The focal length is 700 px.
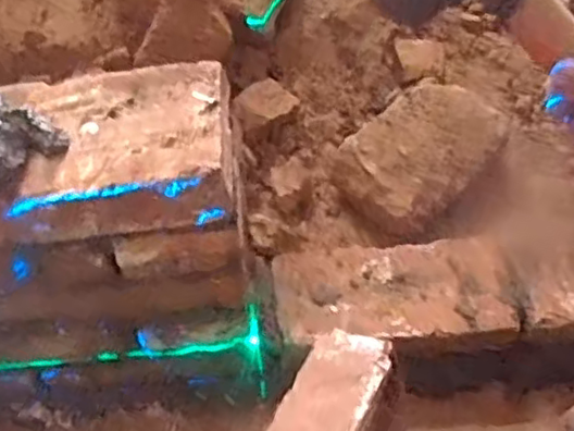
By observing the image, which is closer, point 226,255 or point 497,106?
point 226,255

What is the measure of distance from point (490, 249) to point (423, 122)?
21.7 centimetres

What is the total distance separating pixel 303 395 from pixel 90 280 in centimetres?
19.3

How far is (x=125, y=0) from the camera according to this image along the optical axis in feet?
3.236

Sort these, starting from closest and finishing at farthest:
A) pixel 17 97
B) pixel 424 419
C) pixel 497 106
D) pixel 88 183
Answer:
pixel 88 183 < pixel 17 97 < pixel 424 419 < pixel 497 106

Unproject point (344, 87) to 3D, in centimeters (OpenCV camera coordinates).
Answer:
(8.0, -18.0, 98.7)

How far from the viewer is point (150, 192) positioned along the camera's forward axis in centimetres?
45.8

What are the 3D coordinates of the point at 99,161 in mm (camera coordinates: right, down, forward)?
(-125, -36, 465)

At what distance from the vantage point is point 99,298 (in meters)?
0.574

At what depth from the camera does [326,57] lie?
0.991 m

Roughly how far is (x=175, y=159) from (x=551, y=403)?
510mm

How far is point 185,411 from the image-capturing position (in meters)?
0.727

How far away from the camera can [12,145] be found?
46.0cm

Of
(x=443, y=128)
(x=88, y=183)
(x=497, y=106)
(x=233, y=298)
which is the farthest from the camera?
(x=497, y=106)

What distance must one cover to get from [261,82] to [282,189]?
170 mm

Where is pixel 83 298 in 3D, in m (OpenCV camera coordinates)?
(-0.168, 0.069, 0.573)

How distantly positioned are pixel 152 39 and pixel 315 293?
41.0 cm

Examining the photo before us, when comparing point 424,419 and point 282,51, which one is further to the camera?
point 282,51

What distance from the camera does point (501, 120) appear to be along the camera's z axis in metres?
0.926

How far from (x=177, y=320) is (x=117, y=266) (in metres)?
0.102

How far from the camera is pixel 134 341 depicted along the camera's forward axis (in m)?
0.642

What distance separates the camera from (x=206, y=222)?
1.600ft

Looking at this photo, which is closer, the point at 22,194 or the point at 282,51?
the point at 22,194
